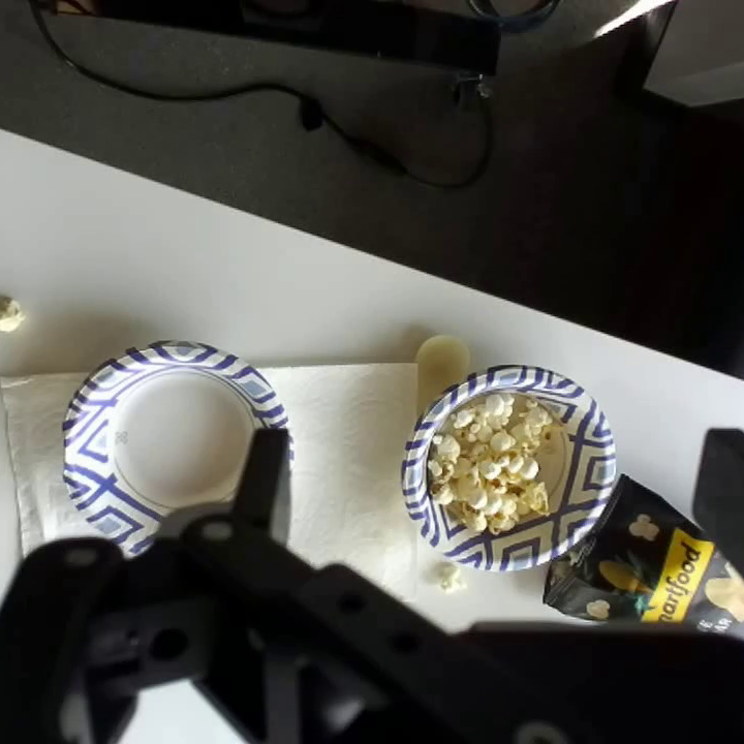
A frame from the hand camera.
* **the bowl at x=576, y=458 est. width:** 150 millimeters
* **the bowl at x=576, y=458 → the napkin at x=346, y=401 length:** 168 millimeters
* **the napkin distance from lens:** 528 millimeters
